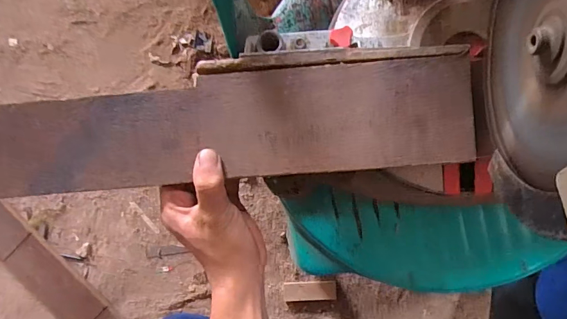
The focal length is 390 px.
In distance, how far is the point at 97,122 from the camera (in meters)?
0.342

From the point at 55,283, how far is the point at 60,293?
2.6 cm

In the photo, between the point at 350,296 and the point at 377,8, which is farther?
the point at 350,296

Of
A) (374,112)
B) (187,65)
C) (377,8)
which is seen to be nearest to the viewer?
(374,112)

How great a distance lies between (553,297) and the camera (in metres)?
0.519

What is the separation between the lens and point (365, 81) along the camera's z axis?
29.9 cm

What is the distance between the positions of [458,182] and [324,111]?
0.132 m

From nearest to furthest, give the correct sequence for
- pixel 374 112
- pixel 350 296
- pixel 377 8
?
pixel 374 112, pixel 377 8, pixel 350 296

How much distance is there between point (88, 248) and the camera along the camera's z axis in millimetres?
849

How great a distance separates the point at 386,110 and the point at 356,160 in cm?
4.5

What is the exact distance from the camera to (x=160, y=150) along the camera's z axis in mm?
333

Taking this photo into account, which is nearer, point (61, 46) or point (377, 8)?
point (377, 8)

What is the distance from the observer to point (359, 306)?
780mm

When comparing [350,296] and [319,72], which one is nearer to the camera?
[319,72]

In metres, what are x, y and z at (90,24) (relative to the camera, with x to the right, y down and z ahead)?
(-0.421, -0.294, 0.906)

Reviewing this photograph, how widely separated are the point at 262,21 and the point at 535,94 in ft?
0.855

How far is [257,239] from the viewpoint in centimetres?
33.4

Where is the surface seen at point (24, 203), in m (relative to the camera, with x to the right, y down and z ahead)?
(-0.552, 0.096, 0.867)

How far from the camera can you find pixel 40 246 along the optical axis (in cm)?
82.1

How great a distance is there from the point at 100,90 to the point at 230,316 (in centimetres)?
71.7

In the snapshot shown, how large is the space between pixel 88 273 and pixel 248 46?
0.720m

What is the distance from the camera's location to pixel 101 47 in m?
0.890

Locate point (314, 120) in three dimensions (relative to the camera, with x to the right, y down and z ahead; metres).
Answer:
(0.025, -0.029, 0.301)
